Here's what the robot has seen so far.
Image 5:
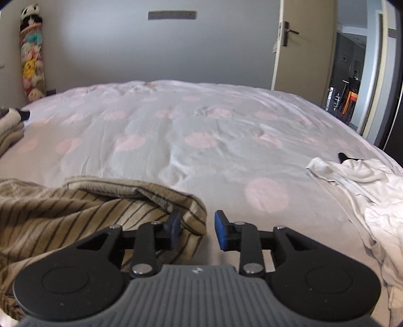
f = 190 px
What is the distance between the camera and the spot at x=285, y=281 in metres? 0.046 m.
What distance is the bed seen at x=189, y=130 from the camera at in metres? 0.411 m.
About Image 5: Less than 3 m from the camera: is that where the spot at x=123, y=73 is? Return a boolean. True
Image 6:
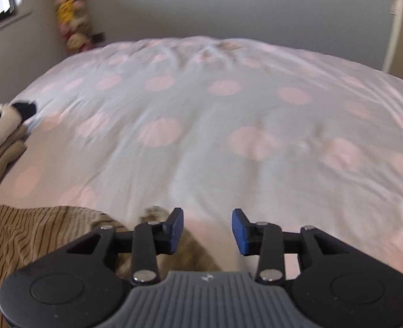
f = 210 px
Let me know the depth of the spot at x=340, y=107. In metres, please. 0.371 m.
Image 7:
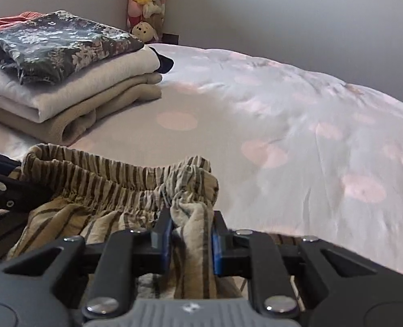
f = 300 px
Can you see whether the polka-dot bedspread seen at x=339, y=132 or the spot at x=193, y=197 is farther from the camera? The polka-dot bedspread seen at x=339, y=132.
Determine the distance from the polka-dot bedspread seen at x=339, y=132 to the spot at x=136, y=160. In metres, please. 0.380 m.
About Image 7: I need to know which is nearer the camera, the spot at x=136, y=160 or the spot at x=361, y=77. The spot at x=136, y=160.
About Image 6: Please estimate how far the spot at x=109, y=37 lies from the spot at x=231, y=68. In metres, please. 1.622 m.
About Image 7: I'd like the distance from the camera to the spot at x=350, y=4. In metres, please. 1.405 m.
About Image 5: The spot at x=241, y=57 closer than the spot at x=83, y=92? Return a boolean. False
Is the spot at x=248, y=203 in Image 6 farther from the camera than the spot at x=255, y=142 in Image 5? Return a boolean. False
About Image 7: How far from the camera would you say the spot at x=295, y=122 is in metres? 0.543 m.
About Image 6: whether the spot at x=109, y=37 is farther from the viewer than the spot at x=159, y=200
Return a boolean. True
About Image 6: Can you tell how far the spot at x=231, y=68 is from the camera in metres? 0.498 m.
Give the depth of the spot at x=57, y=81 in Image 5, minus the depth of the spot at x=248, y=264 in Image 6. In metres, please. 1.203 m.
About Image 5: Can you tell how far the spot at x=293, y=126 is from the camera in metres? 0.483 m.
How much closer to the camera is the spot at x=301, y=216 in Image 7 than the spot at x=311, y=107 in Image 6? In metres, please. 0.060 m.
